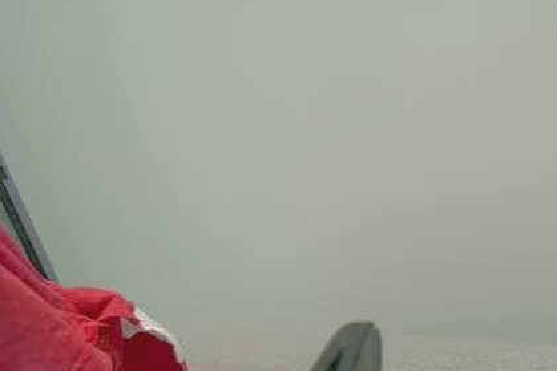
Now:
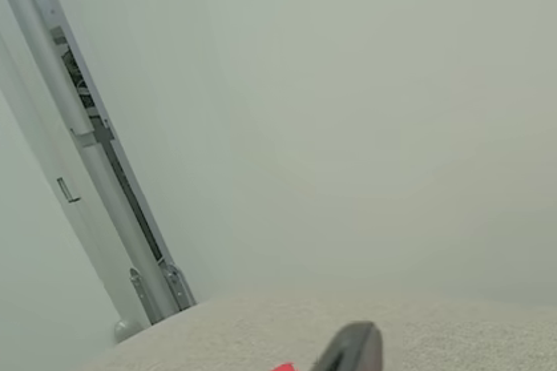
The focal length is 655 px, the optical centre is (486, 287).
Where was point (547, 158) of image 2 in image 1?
[441, 201]
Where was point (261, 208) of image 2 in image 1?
[161, 245]
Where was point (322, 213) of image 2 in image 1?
[225, 251]
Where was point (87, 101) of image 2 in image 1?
out of view
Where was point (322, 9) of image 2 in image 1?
[226, 57]
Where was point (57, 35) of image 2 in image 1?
out of view
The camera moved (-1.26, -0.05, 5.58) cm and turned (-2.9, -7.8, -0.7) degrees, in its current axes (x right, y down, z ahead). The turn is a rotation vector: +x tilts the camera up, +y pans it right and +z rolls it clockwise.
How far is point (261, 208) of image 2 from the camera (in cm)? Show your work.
Match in image 1: (161, 245)
Lens distortion: small
With the camera's turn undone = (161, 245) rotated by (2.9, 7.8, 0.7) degrees = (265, 212)
Disparity in x = 265 - 261 = 4 px, too small to triangulate
Depth ≈ 106.0 cm
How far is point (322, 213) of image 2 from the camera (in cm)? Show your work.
Match in image 1: (225, 251)
Lens distortion: small
With the camera's turn undone = (225, 251) rotated by (2.9, 7.8, 0.7) degrees = (323, 217)
Disparity in y = 217 - 213 = 4 px, too small to triangulate
Depth ≈ 99.2 cm
